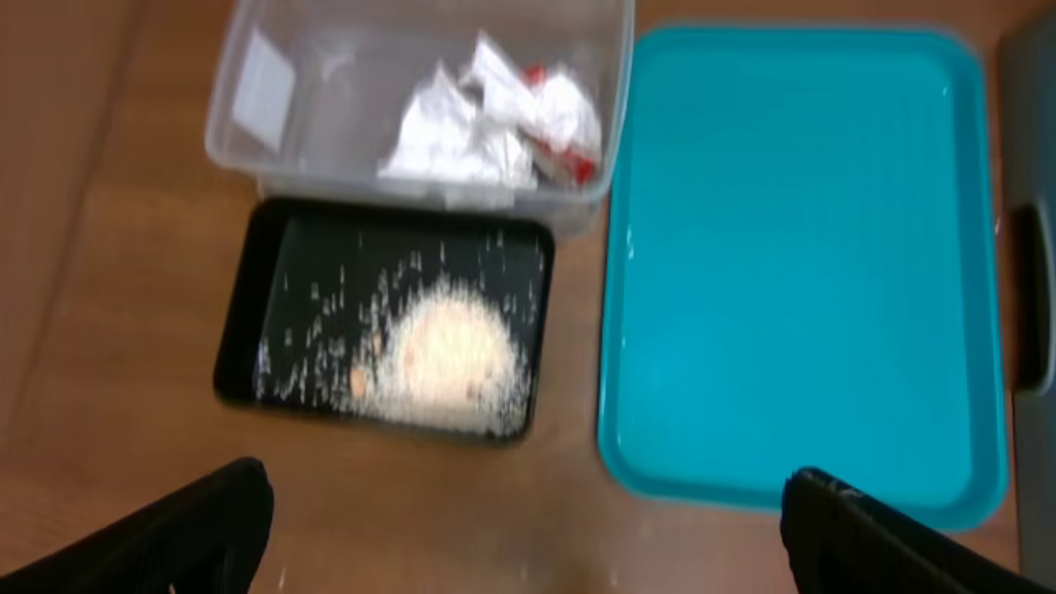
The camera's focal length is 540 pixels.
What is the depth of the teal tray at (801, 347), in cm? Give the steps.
True size ≈ 30.7 cm
Edge pixels: (607, 265), (996, 283)
Size in the image = √((996 − 607)² + (283 − 265)²) = 389 px
Distance from the camera = focal length × true size ÷ size in the image = 540 × 30.7 ÷ 389 = 42.6 cm
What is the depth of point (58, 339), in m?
0.506
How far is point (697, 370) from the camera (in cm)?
44.5
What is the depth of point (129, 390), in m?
0.490
